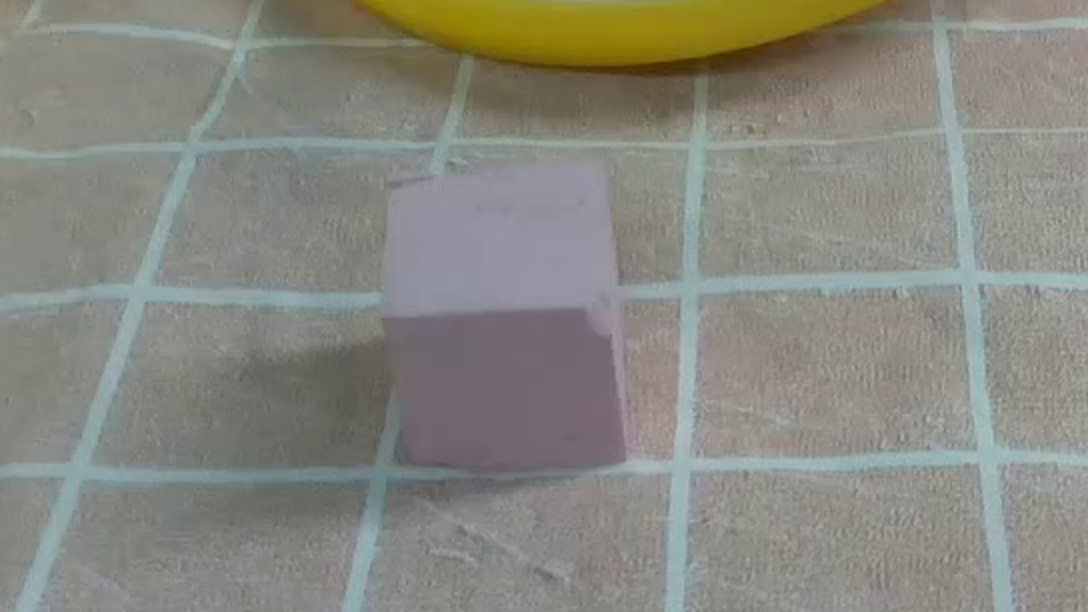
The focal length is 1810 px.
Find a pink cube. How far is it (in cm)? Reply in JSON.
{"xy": [507, 317], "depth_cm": 26.1}
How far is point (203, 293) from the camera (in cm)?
31.8
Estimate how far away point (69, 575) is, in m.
0.274
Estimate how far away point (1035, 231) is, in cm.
31.9
